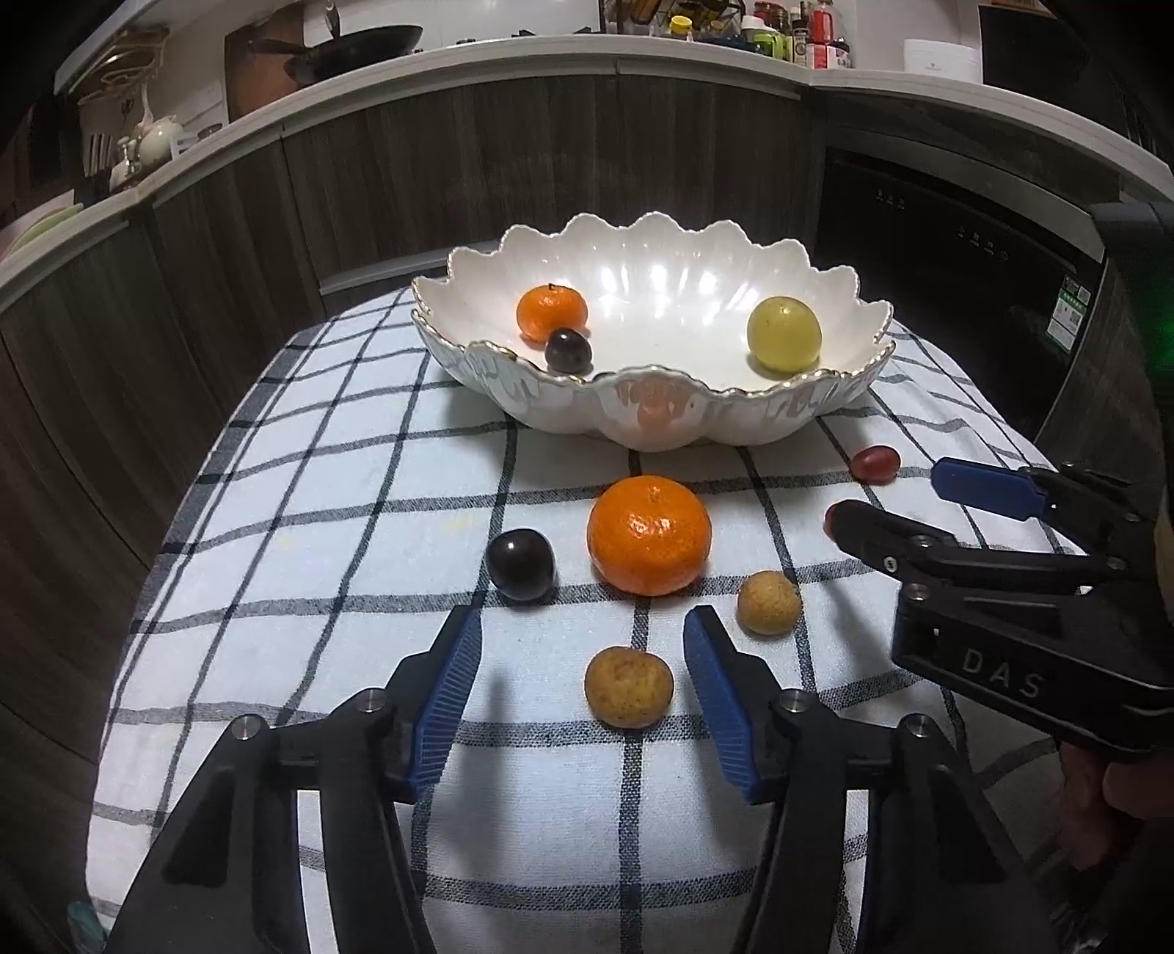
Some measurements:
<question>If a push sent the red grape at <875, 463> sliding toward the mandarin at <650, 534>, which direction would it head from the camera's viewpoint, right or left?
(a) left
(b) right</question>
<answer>(a)</answer>
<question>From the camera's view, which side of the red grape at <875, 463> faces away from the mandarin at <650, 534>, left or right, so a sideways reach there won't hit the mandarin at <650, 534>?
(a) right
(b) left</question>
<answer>(a)</answer>
